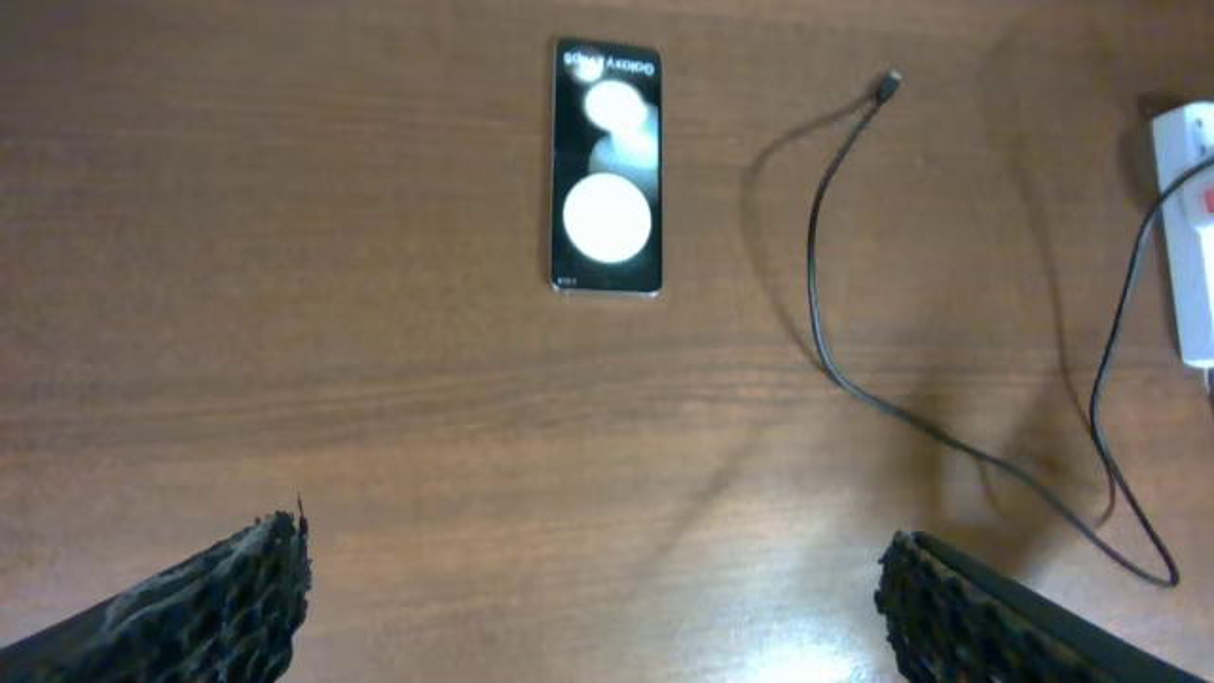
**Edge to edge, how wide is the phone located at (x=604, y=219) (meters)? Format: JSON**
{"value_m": 0.070}

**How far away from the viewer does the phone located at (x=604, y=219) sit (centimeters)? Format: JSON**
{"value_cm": 38.9}

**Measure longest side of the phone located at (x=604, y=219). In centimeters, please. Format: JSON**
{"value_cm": 16.7}

